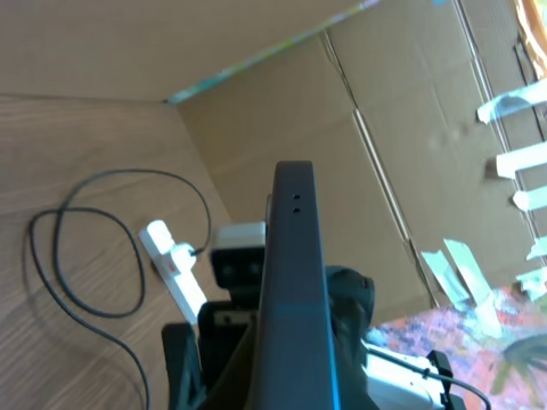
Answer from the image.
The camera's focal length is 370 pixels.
> Quick one: depth of the spot at pixel (501, 393)?
(A) 54.2 cm
(B) 196.1 cm
(C) 103.1 cm
(D) 373.0 cm
C
> Camera distance of the spot at pixel (441, 47)?
(A) 42.5 cm
(B) 360.0 cm
(C) 176.6 cm
(D) 86.7 cm
D
> checking depth order, the spot at pixel (358, 268) or the spot at pixel (2, 59) nearer the camera?
(A) the spot at pixel (358, 268)
(B) the spot at pixel (2, 59)
B
> camera to the spot at pixel (435, 316) distance pls
(A) 164.1 cm
(B) 101.0 cm
B
> Need depth of the spot at pixel (120, 73) from the camera.
(A) 65.3 cm
(B) 624.3 cm
(C) 138.6 cm
(D) 294.1 cm
A
